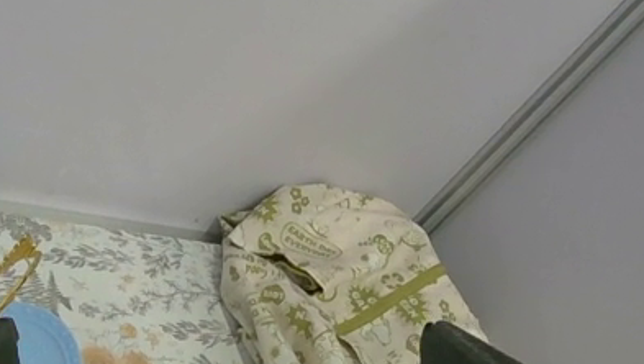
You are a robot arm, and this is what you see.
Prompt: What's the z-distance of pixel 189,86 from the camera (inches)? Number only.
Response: 28.1

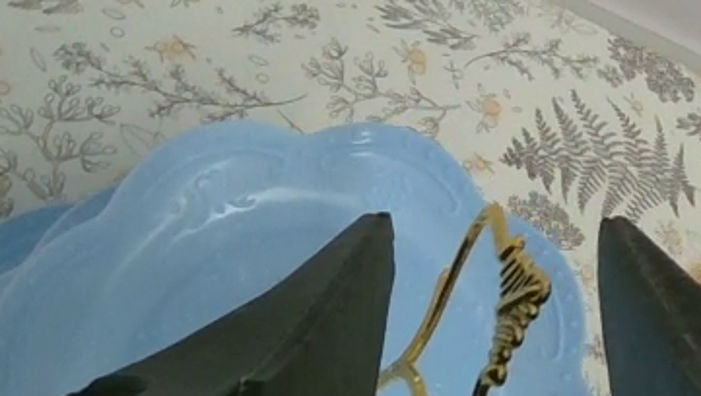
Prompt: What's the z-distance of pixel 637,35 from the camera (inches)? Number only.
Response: 23.9

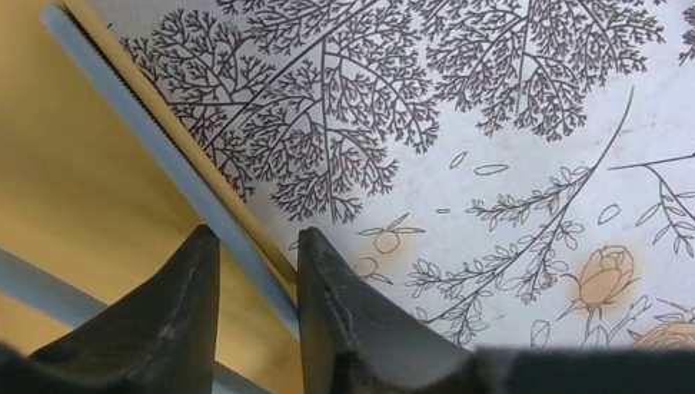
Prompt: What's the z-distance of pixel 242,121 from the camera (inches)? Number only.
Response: 5.8

